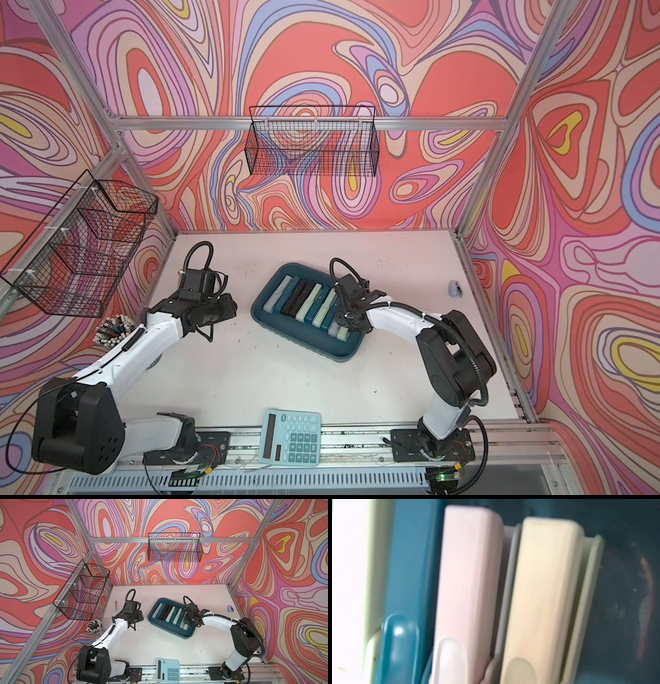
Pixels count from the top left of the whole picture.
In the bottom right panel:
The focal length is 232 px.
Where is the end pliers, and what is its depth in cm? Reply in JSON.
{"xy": [539, 616], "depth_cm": 8.6}
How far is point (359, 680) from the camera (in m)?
0.11
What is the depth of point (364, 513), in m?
0.10
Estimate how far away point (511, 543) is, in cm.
10.9
